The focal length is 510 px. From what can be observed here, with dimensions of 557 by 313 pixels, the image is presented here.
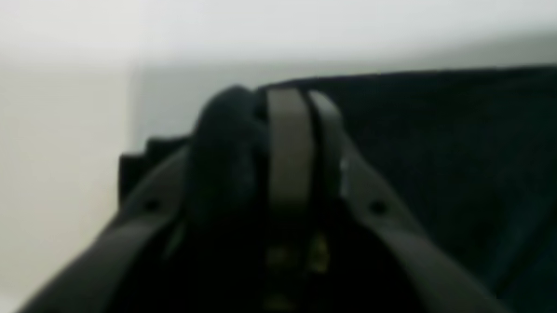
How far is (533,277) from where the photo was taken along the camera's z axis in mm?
151

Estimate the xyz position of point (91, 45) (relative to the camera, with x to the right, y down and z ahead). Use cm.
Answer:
(-5.8, -3.5, 15.7)

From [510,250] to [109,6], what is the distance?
0.141 m

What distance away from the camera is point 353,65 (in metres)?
0.165

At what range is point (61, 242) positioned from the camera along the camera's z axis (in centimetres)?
15.7

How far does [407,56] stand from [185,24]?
72mm

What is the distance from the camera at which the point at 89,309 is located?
0.213 ft

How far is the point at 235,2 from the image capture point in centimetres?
16.4

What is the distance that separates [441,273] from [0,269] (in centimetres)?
14.1

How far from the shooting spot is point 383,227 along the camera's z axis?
0.274 ft

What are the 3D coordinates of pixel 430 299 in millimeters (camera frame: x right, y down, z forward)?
(20, 19, 68)

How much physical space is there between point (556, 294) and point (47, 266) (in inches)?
6.12

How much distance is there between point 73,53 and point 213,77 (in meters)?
0.044

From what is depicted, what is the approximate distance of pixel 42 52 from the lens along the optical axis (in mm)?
157

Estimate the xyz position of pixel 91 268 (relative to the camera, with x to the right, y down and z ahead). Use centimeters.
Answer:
(-2.7, 1.6, 7.3)

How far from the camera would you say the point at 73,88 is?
15.7cm

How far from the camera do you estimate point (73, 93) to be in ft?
0.516

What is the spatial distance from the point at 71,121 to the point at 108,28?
31 millimetres
